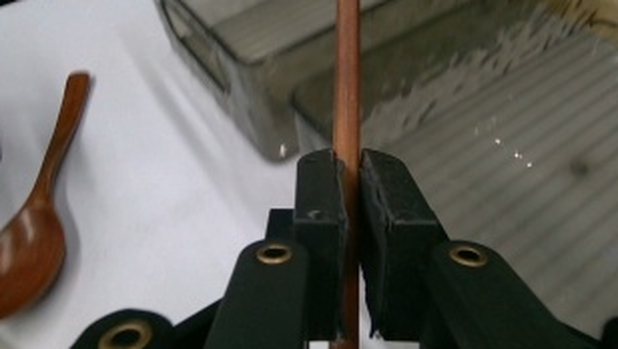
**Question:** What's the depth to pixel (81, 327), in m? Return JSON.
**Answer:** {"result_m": 0.207}

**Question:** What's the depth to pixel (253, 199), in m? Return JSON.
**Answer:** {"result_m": 0.242}

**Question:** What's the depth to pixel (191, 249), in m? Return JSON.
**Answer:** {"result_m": 0.227}

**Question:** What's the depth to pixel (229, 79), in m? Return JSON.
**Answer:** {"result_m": 0.224}

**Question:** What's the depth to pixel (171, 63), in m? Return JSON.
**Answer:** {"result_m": 0.319}

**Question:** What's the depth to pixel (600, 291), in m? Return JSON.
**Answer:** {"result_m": 0.196}

